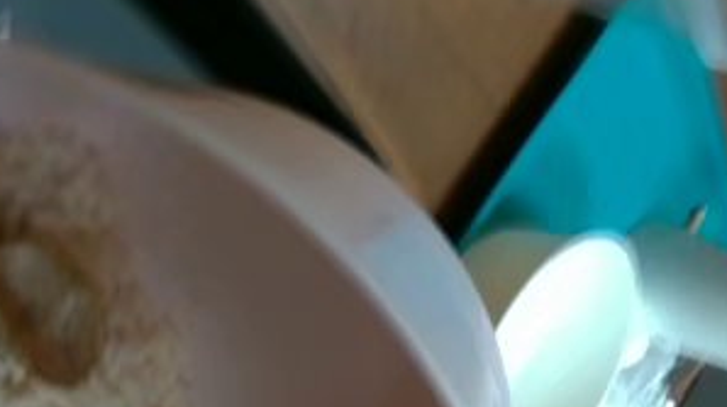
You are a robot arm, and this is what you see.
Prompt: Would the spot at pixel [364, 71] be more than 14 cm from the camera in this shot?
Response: yes

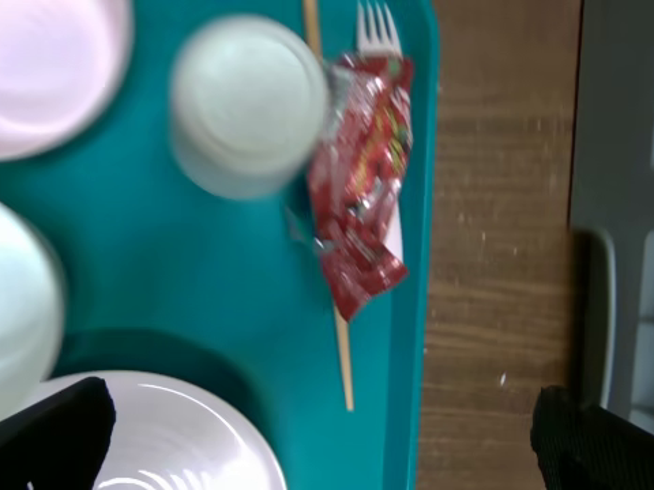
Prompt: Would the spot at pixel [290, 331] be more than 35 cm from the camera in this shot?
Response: no

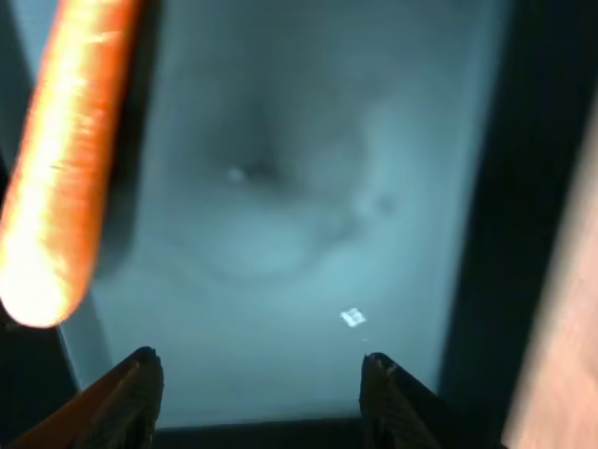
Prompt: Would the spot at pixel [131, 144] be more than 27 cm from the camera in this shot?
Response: no

